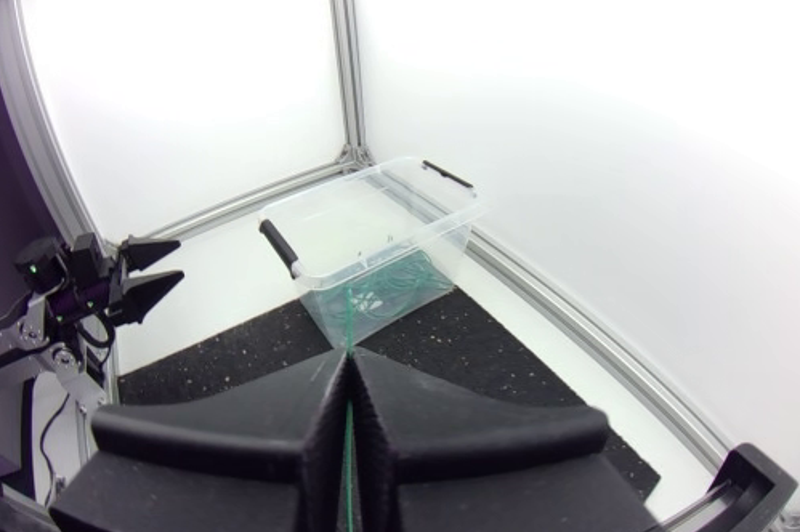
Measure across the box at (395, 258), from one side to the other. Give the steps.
True size ≈ 23.2 cm
Edges: (348, 175), (421, 305)
Apparent size = √((421 − 348)² + (305 − 175)²) = 149 px
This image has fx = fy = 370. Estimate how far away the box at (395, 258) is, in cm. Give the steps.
Depth = focal length × true size / apparent size = 370 × 23.2 / 149 = 57.6 cm
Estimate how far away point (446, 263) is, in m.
0.535
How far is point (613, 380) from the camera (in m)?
0.429
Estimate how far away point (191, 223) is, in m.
0.813
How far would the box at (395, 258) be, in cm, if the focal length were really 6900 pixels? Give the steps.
Depth = focal length × true size / apparent size = 6900 × 23.2 / 149 = 1074.4 cm
